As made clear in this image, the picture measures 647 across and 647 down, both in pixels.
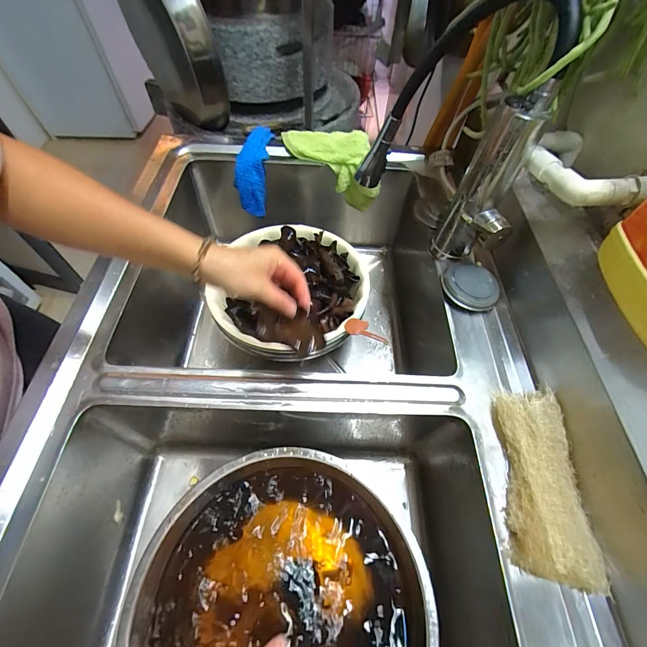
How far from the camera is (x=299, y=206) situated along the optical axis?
2.578 ft

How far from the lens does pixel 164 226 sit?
0.331 meters

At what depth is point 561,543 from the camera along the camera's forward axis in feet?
0.947

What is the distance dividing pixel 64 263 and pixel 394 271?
4.191 ft

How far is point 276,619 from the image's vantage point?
0.385 metres

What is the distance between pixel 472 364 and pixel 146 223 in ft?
1.357

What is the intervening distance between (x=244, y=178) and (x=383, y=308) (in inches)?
15.51

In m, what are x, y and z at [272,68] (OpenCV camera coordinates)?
(-0.136, -0.676, 0.880)

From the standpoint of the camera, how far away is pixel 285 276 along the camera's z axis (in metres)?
0.370

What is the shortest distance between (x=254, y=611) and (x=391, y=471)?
0.274 metres

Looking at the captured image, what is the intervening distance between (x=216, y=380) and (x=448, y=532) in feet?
1.458

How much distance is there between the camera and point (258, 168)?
2.166 feet

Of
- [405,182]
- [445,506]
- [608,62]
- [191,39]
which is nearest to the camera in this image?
[608,62]

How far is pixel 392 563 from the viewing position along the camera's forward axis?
42.7cm

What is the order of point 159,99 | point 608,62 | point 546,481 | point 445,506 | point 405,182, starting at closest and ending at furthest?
point 546,481, point 608,62, point 445,506, point 405,182, point 159,99

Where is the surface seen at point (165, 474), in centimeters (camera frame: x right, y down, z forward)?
(-26.1, 25.0, 54.8)

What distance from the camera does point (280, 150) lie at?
0.675m

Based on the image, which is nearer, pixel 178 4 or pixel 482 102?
pixel 482 102

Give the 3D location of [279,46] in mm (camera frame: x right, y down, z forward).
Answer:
(-111, -694, 832)

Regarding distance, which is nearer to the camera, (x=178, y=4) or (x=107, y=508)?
(x=107, y=508)

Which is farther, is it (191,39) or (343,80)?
(343,80)

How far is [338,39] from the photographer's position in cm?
159.6

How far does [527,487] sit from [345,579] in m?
0.247
